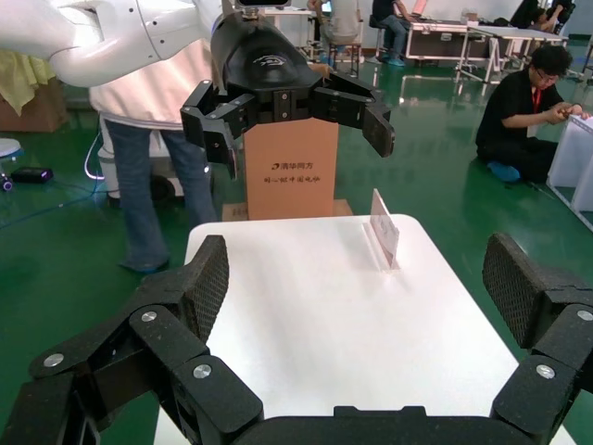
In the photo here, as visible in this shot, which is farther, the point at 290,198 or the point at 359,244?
the point at 290,198

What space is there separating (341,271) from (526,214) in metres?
1.795

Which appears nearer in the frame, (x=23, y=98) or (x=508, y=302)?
(x=508, y=302)

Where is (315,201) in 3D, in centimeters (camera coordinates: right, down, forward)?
(9.0, -9.5, 185.4)

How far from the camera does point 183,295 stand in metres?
0.112

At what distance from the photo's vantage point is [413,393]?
60.7 centimetres

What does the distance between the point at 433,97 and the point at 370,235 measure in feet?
11.841

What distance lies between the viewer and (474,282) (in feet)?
5.717

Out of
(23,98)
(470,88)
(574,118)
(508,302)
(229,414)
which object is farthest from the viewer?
(470,88)

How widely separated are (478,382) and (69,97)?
4247 millimetres

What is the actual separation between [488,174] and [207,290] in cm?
283.1

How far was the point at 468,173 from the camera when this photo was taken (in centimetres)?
263.7

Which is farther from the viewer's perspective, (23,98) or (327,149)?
(23,98)

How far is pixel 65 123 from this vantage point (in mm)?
3629

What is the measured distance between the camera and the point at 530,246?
1.938 metres

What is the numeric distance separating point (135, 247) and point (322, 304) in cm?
126.8

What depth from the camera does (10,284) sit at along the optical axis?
185.6 cm

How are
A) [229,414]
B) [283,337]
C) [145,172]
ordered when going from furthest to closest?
1. [145,172]
2. [283,337]
3. [229,414]

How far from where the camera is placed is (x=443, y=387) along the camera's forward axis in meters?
0.611

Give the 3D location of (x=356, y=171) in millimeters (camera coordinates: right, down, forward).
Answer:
(407, -340, 2714)

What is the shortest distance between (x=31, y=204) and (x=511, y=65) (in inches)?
187.56

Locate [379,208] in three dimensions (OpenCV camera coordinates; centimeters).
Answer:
(19.8, -3.4, 94.8)

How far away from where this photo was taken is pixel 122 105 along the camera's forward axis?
140.6 centimetres
